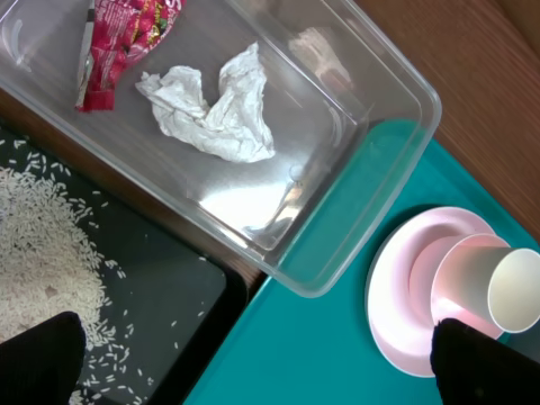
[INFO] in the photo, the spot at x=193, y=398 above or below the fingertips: below
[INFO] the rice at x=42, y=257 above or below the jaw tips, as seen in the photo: above
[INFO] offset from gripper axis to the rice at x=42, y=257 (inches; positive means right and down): (-6.9, 3.7)
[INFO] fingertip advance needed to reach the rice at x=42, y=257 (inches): 6.8
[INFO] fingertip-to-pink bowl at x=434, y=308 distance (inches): 12.7
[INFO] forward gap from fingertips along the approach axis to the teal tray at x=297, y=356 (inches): 7.6
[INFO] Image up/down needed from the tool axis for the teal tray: down
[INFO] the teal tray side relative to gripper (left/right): right
